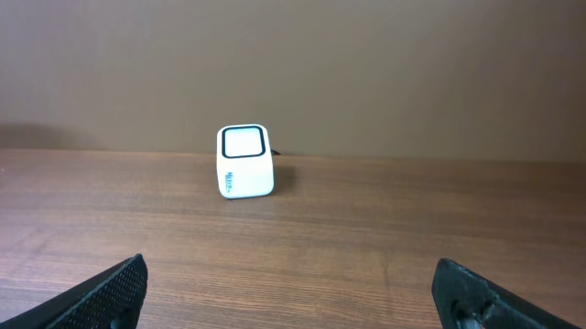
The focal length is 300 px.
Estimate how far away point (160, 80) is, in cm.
61.0
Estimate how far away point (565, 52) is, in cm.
49.9
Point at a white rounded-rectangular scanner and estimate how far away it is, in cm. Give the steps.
Position in the image: (243, 158)
Endpoints: (217, 163), (271, 159)
Apparent span = sqrt((271 - 217)^2 + (163 - 159)^2) = 54 px
True span: about 8.7 cm
Distance from the camera = focal length * true span / apparent span = 300 * 8.7 / 54 = 48.3 cm
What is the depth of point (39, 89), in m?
0.651
